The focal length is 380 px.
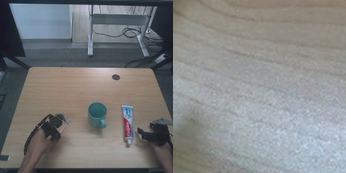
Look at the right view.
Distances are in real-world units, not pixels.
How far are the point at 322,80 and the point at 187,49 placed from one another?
0.147 ft

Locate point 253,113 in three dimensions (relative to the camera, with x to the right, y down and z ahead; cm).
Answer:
(-0.2, 0.8, 11.3)

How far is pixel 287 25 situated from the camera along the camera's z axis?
0.123m

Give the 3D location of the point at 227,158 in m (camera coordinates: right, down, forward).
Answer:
(-0.009, 0.020, 0.109)

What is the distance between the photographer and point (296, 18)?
0.123 meters

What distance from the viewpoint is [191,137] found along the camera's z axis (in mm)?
112

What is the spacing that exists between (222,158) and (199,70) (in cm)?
2.9

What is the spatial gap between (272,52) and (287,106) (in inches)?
0.73

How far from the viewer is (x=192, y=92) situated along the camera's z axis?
0.385ft

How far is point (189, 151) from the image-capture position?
111 millimetres

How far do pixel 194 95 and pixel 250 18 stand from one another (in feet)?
0.104

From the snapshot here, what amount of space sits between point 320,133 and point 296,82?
1.7cm

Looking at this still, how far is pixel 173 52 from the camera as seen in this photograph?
12.4 centimetres

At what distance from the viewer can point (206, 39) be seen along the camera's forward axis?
124 mm

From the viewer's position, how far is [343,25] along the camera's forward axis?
4.74 inches

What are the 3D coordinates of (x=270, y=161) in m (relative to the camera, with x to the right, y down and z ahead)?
(0.003, 0.020, 0.107)

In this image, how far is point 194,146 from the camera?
4.37 inches
